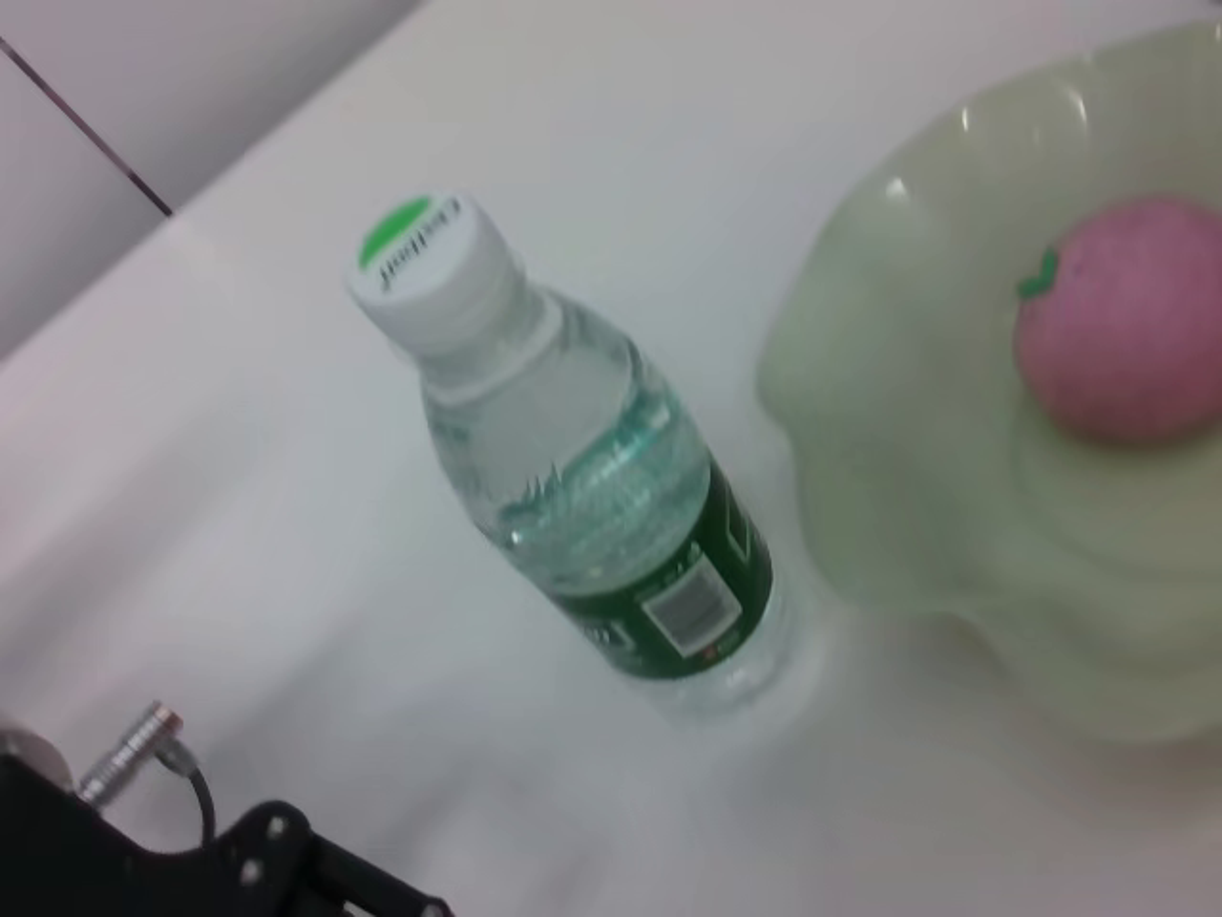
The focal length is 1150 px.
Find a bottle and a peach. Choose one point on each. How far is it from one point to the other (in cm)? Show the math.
Bottle: at (583, 497), depth ≈ 26.5 cm
Peach: at (1127, 316), depth ≈ 30.2 cm
Gap in the image plane ≈ 14.7 cm
Depth gap = 30.2 − 26.5 = 3.7 cm
Total distance = √(gap in the image plane² + depth gap²) = √(14.7² + 3.7²) = 15.2 cm
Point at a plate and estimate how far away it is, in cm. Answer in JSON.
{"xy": [898, 480], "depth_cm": 33.5}
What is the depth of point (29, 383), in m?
0.60
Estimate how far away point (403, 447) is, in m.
0.46
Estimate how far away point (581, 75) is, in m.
0.56
